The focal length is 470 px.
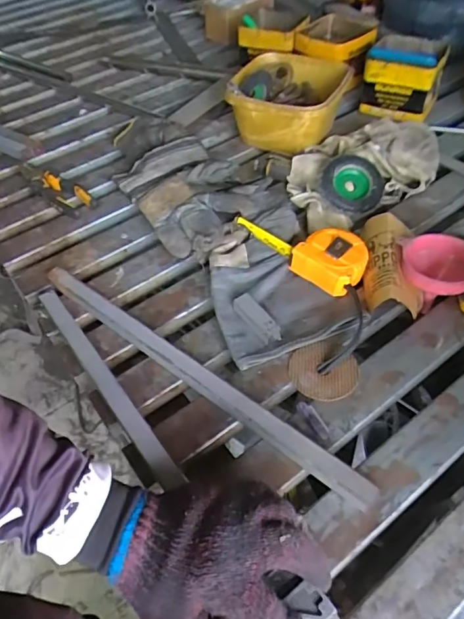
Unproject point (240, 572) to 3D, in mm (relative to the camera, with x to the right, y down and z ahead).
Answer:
(6, 175, 313)

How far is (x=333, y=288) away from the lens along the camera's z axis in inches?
21.54

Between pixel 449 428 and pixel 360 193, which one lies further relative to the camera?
pixel 360 193

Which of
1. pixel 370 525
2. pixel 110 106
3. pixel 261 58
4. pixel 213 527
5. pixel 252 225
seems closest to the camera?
pixel 213 527

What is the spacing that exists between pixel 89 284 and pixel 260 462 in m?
0.31

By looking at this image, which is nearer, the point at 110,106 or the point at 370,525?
the point at 370,525

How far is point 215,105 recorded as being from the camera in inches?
32.68

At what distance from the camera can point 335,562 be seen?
384 mm

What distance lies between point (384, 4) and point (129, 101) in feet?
1.98

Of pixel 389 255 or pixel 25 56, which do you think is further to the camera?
pixel 25 56

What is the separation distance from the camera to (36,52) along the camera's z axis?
1.05 meters

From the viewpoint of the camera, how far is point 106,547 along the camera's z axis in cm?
34.1

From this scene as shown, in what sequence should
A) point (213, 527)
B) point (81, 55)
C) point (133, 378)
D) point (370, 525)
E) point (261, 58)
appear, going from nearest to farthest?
1. point (213, 527)
2. point (370, 525)
3. point (133, 378)
4. point (261, 58)
5. point (81, 55)

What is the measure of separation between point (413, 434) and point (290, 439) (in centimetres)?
12.2

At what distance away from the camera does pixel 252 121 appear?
711mm

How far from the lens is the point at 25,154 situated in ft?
2.59

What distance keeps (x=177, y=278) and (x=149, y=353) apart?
0.448 ft

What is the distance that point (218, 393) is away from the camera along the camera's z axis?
0.47m

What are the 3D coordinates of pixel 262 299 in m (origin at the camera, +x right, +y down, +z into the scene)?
(0.036, -0.011, 0.560)

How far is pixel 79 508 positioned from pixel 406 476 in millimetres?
277

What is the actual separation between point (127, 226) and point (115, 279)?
105mm

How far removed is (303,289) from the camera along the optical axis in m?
0.56

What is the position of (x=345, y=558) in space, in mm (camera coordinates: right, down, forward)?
(93, 205, 386)
